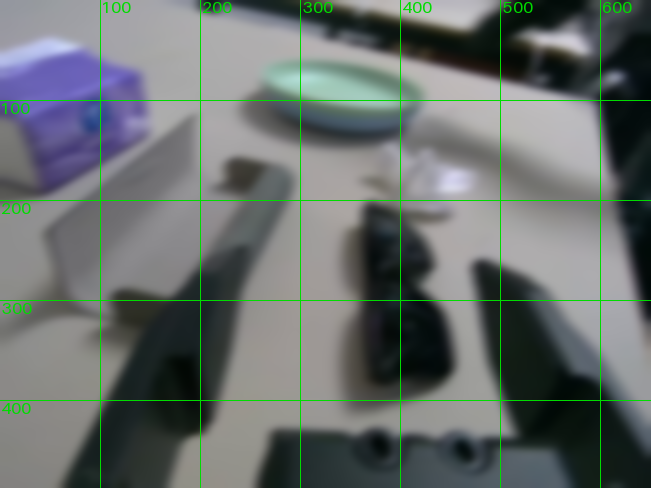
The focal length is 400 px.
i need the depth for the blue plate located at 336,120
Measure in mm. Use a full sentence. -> The camera sees the blue plate located at 336,120 at a depth of 411 mm.
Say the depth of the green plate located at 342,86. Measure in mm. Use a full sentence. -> From where the picture was taken, the green plate located at 342,86 is about 527 mm away.
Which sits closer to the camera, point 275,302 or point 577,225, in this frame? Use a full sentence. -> Checking point 275,302 against point 577,225, the one with less depth is point 275,302.
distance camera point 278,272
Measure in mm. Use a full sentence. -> The distance between the lens and point 278,272 is 265 mm.
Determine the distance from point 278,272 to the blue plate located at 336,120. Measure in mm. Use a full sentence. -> In the real scene, point 278,272 and the blue plate located at 336,120 are separated by 212 mm, point to point.
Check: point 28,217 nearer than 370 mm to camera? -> Yep
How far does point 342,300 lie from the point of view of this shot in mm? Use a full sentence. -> The camera sees point 342,300 at a depth of 253 mm.
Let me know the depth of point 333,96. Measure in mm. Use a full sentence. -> The estimated depth of point 333,96 from the camera is 500 mm.
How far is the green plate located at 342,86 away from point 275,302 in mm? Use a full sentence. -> The actual distance between the green plate located at 342,86 and point 275,302 is close to 377 mm.
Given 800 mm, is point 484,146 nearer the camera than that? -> Yep
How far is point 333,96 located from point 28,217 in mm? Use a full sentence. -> Measured point to point, point 333,96 and point 28,217 are 355 mm apart.
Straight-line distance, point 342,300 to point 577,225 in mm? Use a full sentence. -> Between point 342,300 and point 577,225, the distance is 243 mm.
